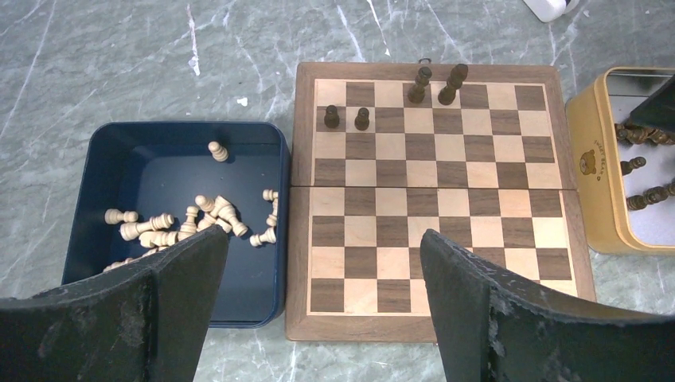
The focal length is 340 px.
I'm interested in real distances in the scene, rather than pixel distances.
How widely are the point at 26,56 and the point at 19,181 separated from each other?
0.160 metres

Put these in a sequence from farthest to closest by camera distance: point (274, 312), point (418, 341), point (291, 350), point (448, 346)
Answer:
point (291, 350) → point (418, 341) → point (274, 312) → point (448, 346)

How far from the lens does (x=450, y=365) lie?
11.0cm

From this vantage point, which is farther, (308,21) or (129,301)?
(308,21)

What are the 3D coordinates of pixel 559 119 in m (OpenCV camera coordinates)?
(0.238, -0.078, 0.362)

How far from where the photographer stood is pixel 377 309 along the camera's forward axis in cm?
31.4

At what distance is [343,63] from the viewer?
0.379 m

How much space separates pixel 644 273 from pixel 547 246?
0.383 ft

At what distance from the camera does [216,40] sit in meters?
0.415

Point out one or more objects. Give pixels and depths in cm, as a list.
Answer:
- board (438, 207): 33.7 cm

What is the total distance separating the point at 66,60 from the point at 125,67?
7.3 centimetres

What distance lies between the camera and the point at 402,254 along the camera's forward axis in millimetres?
326

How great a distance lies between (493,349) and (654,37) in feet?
1.775

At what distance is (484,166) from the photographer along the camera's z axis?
1.142 feet

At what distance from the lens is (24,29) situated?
41.9cm

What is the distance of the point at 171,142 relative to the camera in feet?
1.197

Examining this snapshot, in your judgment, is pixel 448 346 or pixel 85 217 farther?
pixel 85 217

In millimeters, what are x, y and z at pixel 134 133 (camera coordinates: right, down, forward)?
(-204, -61, 345)
